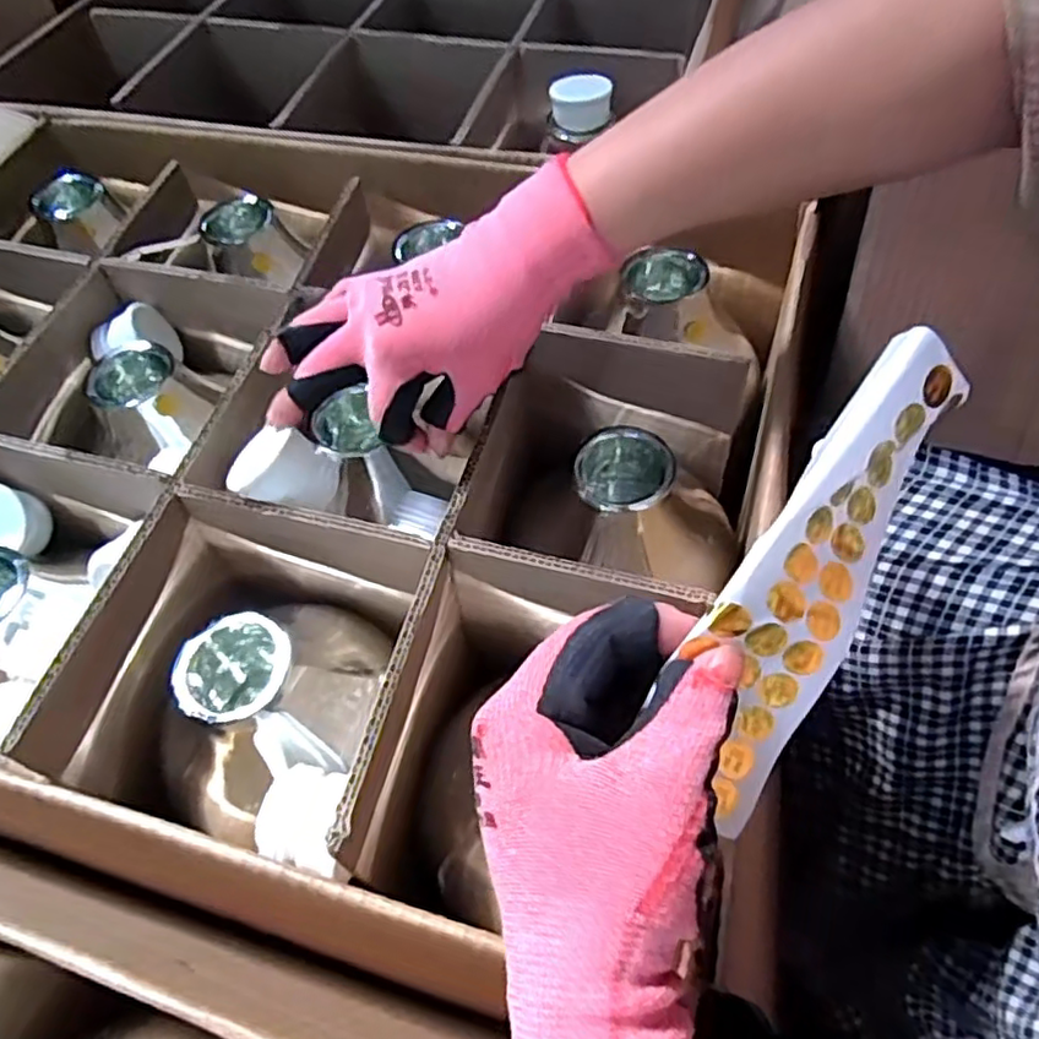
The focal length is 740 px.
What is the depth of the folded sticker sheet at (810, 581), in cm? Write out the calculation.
Opposite edges: (968, 384), (714, 819)
Actual size ≈ 15.5 cm
Size in pixels = √((968 − 714)² + (819 − 384)²) = 504 px
Distance from the camera = focal length × actual size ÷ size in pixels = 740 × 15.5 ÷ 504 = 22.8 cm
